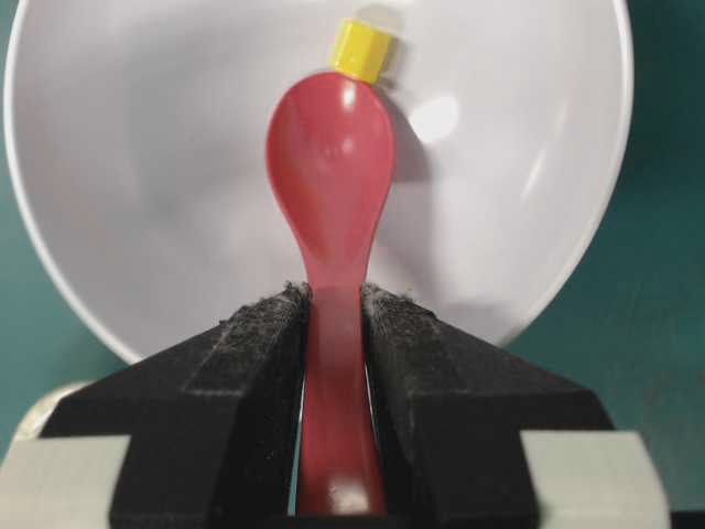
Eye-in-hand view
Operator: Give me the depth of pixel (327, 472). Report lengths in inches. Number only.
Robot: 5.3
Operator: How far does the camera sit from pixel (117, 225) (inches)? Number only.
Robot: 7.9
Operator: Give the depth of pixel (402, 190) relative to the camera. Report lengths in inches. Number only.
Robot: 8.9
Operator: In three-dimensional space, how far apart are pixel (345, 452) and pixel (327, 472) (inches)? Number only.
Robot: 0.2
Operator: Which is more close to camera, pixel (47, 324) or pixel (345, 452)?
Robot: pixel (345, 452)
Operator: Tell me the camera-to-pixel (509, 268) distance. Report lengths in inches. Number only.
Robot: 7.5
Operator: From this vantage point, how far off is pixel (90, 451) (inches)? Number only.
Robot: 3.0
